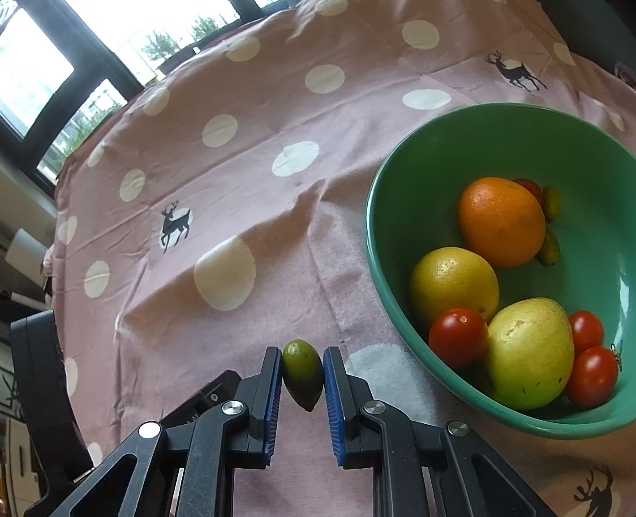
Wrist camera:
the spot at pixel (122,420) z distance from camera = 185 millimeters
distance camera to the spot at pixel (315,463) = 133 millimeters
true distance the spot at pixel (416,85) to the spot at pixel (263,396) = 422 millimeters
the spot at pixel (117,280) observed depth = 361 millimeters
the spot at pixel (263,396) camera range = 81 millimeters
